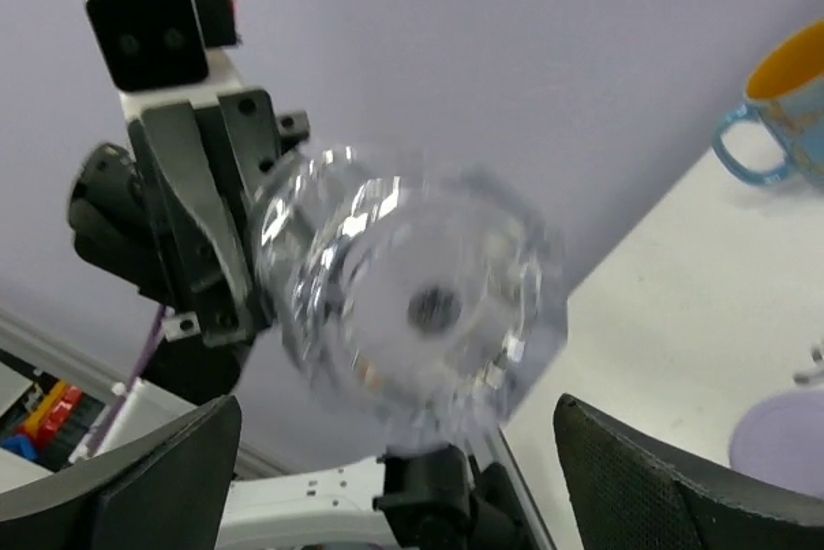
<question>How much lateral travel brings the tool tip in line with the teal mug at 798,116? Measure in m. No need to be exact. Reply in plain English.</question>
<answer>Lining my fingers up with the teal mug at 798,116 takes a sideways move of 0.30 meters right.</answer>
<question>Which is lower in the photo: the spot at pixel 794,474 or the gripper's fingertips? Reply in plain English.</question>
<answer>The spot at pixel 794,474 is lower in the photo.</answer>
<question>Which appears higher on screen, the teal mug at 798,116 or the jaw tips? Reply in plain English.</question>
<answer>The teal mug at 798,116 is higher in the image.</answer>
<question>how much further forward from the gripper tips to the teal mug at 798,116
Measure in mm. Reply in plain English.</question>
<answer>The along-axis distance from the fingertips to the teal mug at 798,116 works out to 299 millimeters.</answer>
